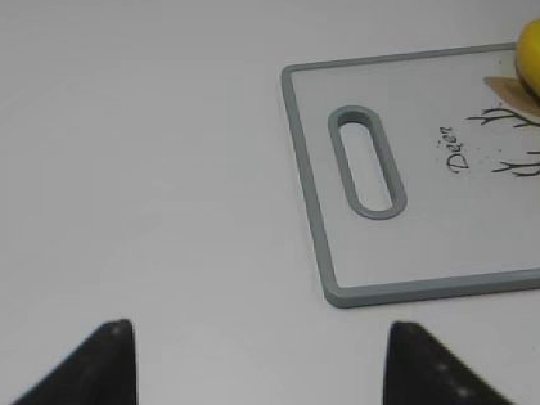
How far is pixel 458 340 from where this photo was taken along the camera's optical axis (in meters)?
0.373

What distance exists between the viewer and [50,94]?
20.41 inches

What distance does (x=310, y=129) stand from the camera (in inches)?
18.79

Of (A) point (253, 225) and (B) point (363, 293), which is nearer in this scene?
(B) point (363, 293)

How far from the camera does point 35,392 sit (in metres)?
0.089

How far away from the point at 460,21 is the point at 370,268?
0.930 feet

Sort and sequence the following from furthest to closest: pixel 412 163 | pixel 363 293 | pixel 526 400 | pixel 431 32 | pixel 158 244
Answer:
1. pixel 431 32
2. pixel 412 163
3. pixel 158 244
4. pixel 363 293
5. pixel 526 400

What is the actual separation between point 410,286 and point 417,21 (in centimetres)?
28.2

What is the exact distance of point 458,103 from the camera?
49.0cm

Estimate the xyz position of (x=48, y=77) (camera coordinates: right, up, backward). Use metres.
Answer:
(-0.189, 0.106, -0.533)

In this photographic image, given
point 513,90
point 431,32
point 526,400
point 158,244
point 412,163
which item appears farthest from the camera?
point 431,32

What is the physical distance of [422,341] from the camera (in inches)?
4.34

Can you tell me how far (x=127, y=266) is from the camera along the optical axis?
409mm

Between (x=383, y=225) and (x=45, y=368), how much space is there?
0.744 ft

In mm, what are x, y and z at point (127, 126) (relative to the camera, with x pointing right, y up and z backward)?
(-112, 60, -493)

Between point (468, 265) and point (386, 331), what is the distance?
6.9 centimetres

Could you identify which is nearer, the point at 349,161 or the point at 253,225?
the point at 253,225

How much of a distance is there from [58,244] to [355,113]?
238mm

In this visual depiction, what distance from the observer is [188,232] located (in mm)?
426

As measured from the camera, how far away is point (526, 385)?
1.163 feet

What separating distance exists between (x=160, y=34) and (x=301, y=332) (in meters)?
0.321

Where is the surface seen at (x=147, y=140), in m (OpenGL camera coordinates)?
(-0.094, 0.048, -0.482)

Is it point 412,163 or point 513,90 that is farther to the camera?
point 513,90
